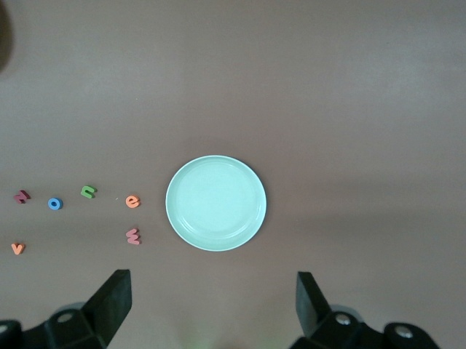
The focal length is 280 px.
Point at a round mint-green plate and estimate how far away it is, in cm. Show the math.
Location: (215, 203)
Endpoints: (166, 203), (266, 203)
Apparent span = 266 - 166 = 100 px
Real span ~ 19.8 cm
Depth = focal length * real span / apparent span = 280 * 19.8 / 100 = 55.4 cm
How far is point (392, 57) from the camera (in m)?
0.514
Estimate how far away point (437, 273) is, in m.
0.599
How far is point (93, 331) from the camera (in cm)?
11.1
